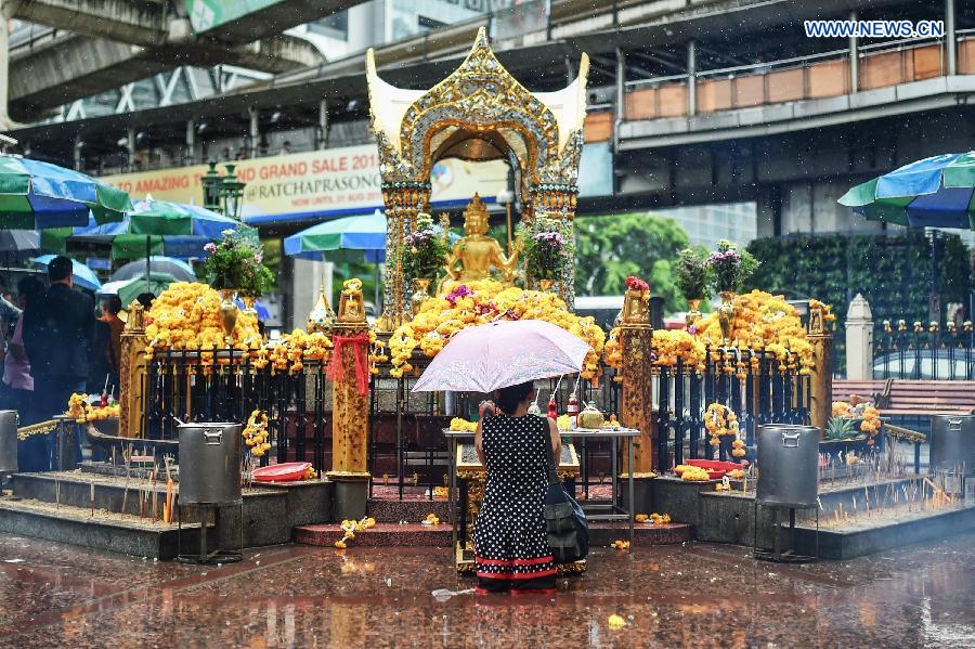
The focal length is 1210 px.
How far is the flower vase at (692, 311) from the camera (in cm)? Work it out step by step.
Endpoints: (693, 299), (693, 326)
True size ≈ 34.8 cm
Size in the image = 326 - 299 = 27 px
Distance from the camera = focal length · true size / size in the image = 1210 · 34.8 / 27 = 1559.6 cm
